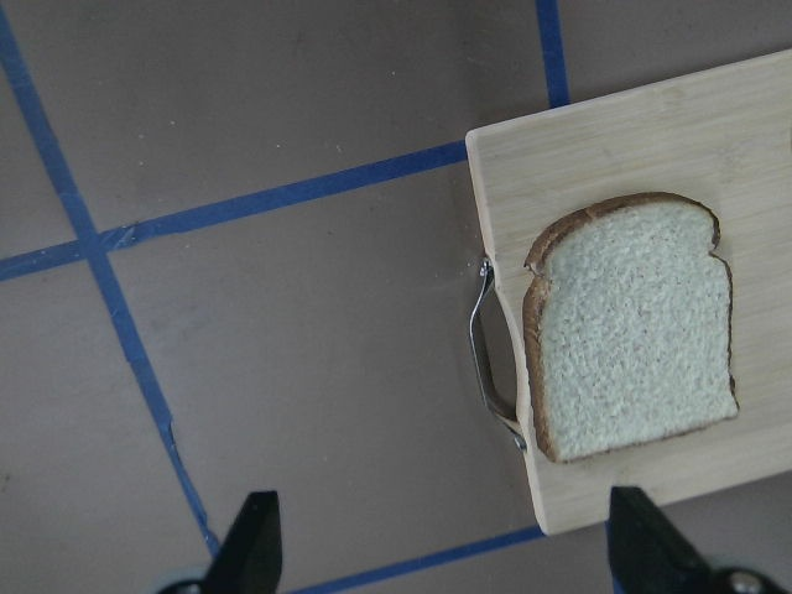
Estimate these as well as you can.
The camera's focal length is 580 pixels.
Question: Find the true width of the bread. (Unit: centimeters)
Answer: 10.5 cm.

